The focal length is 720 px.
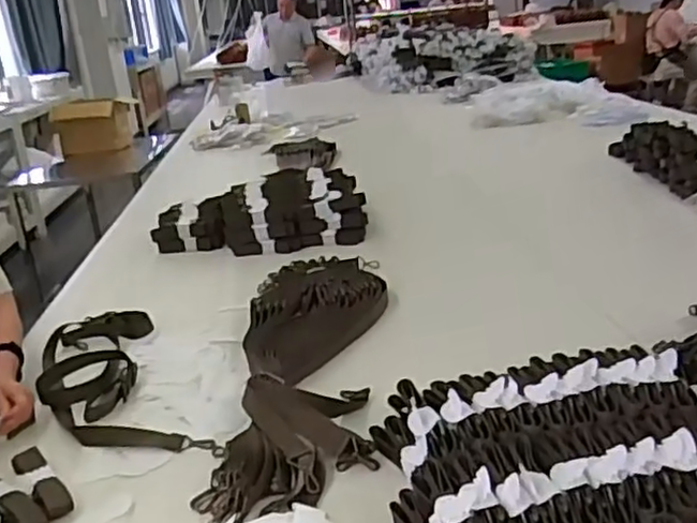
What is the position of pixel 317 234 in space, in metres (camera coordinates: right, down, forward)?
(-0.087, -0.078, 2.049)

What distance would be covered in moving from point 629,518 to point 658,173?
1.760 meters

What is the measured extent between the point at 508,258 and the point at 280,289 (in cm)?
58.5

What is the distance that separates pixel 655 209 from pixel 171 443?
4.973 ft

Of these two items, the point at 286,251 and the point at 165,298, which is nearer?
the point at 165,298

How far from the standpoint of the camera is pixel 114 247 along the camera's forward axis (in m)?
2.158

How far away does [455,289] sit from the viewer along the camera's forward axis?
1599mm

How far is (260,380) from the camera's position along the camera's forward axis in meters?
1.198

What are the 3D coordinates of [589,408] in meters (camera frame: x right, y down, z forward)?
(0.338, 0.207, 1.007)

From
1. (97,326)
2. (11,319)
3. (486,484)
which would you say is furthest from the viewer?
(97,326)

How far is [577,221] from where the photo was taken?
2.074 metres

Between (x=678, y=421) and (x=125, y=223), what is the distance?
189.4 cm

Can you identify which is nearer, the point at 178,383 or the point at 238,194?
the point at 178,383

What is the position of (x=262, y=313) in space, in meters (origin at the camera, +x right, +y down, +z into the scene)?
(-0.188, 0.114, 1.564)

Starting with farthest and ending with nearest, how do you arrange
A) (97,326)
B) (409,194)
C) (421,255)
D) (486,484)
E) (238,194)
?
(409,194), (238,194), (421,255), (97,326), (486,484)

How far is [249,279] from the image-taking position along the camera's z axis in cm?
181.3

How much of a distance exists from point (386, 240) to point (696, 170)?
3.065ft

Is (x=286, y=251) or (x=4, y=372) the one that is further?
(x=286, y=251)

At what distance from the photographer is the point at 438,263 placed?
1858 mm

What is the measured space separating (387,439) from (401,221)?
1302mm

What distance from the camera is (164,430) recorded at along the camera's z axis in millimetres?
1207

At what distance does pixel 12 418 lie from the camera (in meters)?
1.217

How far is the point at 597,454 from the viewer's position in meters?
0.897
